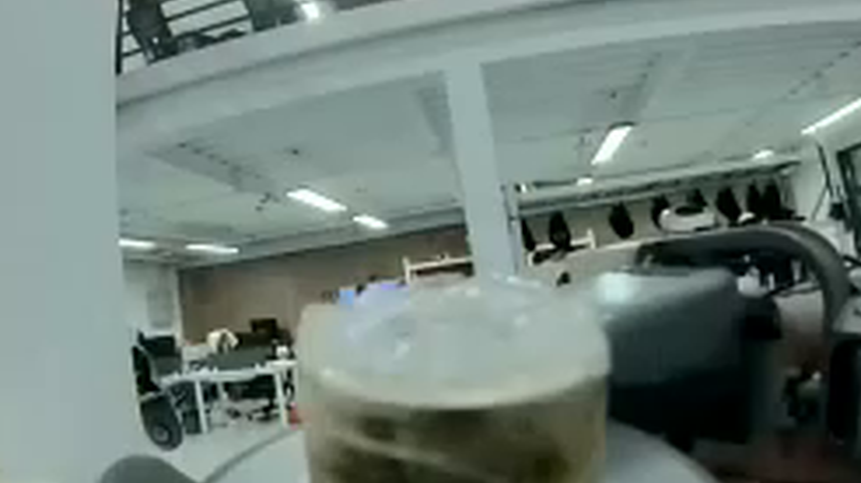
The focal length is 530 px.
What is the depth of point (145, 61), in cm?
350.3
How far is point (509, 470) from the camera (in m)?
0.07
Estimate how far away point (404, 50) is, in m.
2.98
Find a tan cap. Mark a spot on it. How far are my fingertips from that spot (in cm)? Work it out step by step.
Where the fingertips would meet: pixel (474, 481), depth ≈ 11.0 cm
Tan cap: pixel (453, 474), depth ≈ 6.5 cm
Forward = object depth - fingertip depth = 6.5 - 11.0 = -4.5 cm
Right of the fingertips ≈ -0.6 cm
Down from the fingertips ≈ -2.3 cm
Total distance = sqrt(forward^2 + right^2 + down^2) = sqrt((-4.5)^2 + (-0.6)^2 + (-2.3)^2) = 5.1 cm
